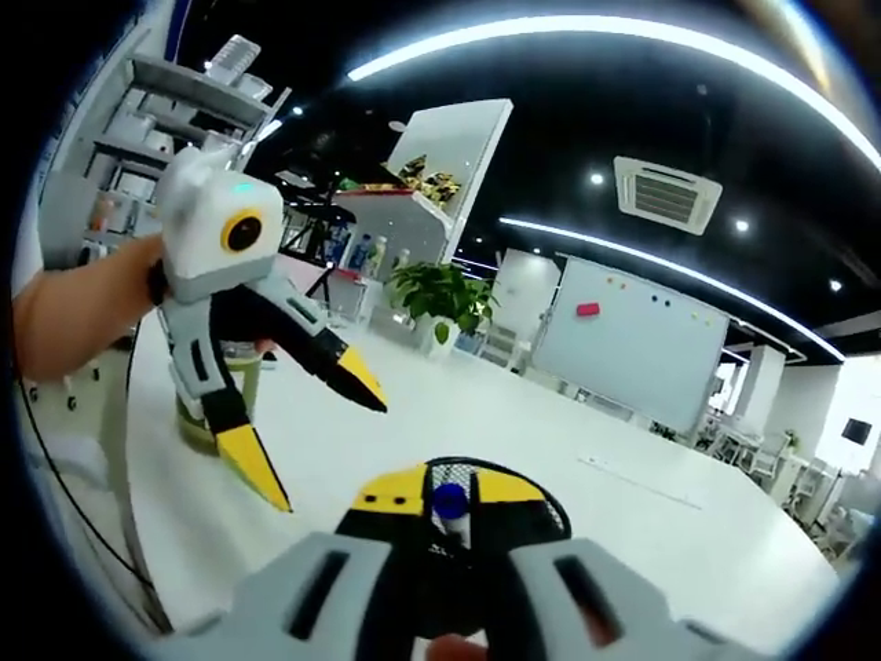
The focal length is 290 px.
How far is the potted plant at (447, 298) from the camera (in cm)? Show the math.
Physical size: about 26.1 cm
Edges: (411, 317), (481, 281)
Size in the image = sqrt((481 - 411)^2 + (317 - 281)^2) = 79 px
Depth = focal length * physical size / size in the image = 290 * 26.1 / 79 = 95.8 cm
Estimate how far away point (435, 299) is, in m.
0.918
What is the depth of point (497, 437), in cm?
47.2
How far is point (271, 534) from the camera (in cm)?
12.9
